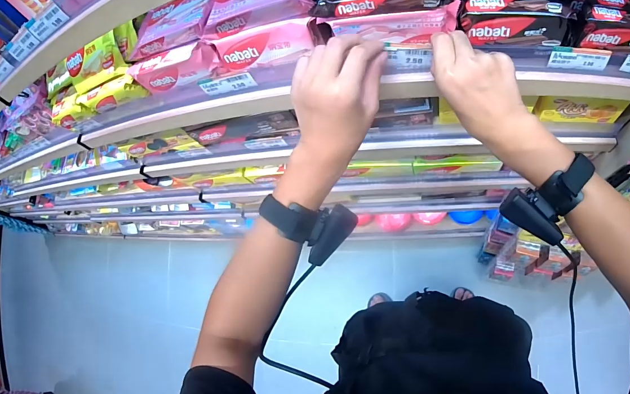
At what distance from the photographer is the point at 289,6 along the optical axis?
0.32 m

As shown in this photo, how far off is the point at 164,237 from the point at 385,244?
46.02 inches

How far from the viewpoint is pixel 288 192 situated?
1.142 ft

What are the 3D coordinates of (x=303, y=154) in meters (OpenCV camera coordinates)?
(-0.011, -0.042, 0.341)

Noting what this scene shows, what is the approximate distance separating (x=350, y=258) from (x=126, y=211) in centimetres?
97.5

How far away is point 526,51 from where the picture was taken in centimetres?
30.8

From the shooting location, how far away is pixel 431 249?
4.416ft

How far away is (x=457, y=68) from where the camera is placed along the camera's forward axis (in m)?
0.27

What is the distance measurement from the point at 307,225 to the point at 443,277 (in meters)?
1.15

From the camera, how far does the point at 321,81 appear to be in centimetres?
30.2

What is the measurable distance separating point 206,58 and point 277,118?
183 millimetres

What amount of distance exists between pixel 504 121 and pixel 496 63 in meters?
0.06

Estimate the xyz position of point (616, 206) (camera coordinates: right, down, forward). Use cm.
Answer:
(25.1, 0.8, 21.1)

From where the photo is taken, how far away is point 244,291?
0.33 m

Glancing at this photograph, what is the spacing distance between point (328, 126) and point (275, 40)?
0.13m

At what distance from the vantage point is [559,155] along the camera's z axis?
24.6 centimetres

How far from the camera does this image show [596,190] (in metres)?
0.22

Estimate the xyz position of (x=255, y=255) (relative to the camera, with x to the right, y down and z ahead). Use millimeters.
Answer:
(-61, 57, 340)
